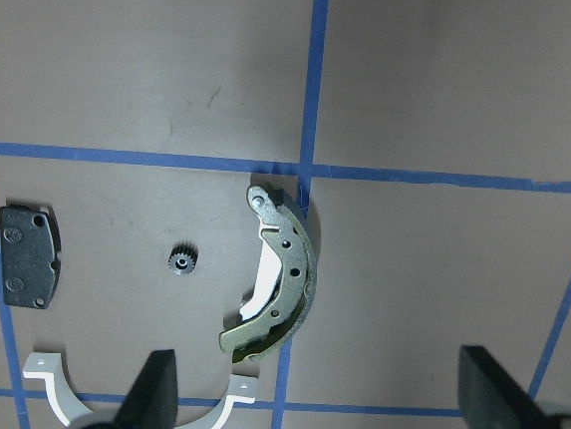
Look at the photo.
| end effector tip to the small black toothed bearing gear distance | 0.222 m |
